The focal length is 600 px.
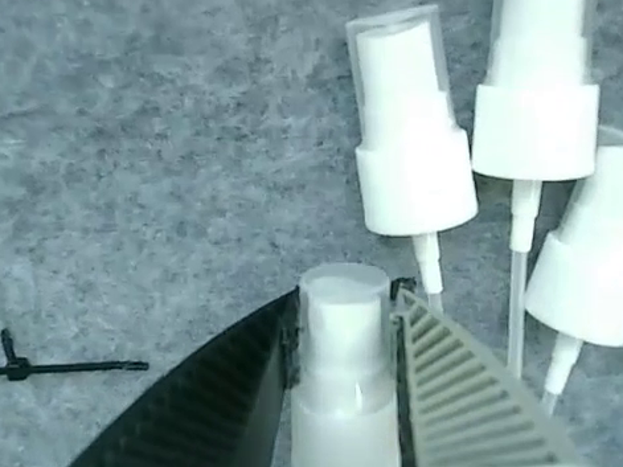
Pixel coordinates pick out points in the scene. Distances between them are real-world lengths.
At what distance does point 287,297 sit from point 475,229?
0.045 metres

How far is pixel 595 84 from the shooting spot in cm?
12.0

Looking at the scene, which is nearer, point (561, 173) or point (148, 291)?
point (561, 173)

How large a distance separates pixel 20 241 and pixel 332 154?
79mm

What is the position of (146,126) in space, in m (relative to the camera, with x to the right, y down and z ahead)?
(-0.037, -0.024, 0.133)

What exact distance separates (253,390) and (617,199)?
7.7 centimetres

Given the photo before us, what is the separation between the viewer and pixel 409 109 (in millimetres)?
110

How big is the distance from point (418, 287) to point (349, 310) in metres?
0.029

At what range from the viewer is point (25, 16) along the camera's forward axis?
12.8 centimetres

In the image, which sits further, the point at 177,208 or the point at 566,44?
the point at 177,208

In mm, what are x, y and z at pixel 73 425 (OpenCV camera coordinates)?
(-64, 52, 164)

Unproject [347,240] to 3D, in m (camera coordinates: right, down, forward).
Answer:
(0.008, 0.002, 0.137)

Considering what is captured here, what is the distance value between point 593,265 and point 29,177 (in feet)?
0.409

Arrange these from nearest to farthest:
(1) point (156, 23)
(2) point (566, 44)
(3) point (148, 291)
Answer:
(2) point (566, 44) < (1) point (156, 23) < (3) point (148, 291)

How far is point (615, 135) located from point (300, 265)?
0.241 feet

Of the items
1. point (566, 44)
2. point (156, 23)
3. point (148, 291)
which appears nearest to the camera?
point (566, 44)

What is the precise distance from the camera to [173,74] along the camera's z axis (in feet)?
0.423

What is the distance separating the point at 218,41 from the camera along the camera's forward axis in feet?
0.412

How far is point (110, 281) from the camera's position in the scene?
0.148m

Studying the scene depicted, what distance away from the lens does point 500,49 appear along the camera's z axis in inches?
4.28

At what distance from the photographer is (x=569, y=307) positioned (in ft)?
0.388

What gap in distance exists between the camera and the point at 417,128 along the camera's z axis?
11.0 cm
